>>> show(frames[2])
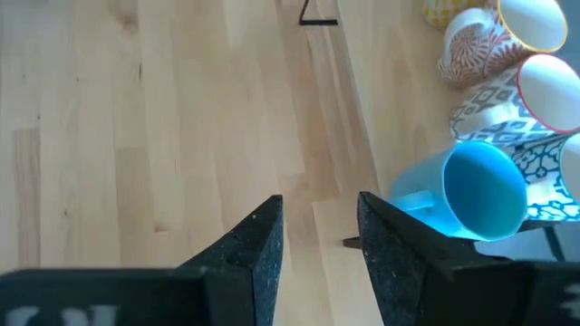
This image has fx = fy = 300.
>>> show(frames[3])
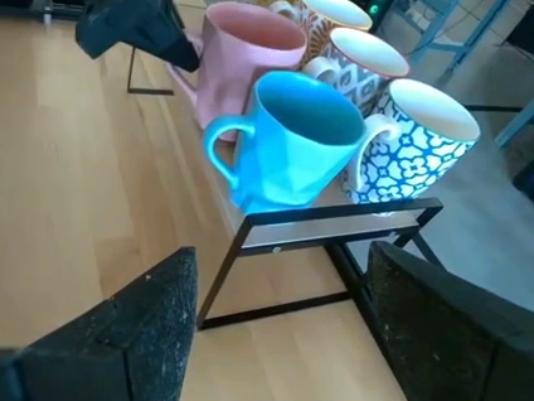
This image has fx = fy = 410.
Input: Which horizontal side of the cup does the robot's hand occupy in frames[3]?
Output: left
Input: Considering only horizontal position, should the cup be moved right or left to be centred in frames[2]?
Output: left
